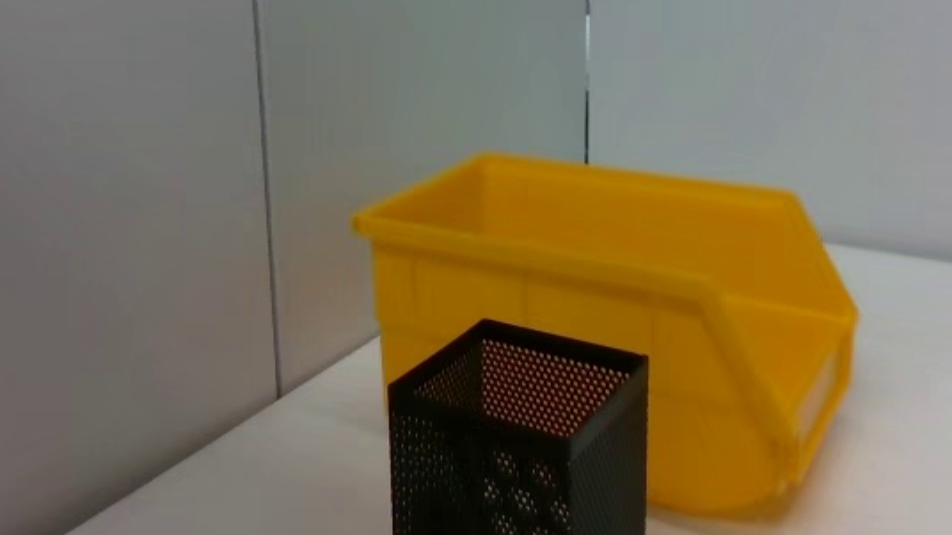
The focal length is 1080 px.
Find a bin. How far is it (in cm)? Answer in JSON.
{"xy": [720, 304], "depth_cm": 44.9}
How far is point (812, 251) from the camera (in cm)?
56.0
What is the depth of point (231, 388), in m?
0.589
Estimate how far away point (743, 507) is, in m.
0.502
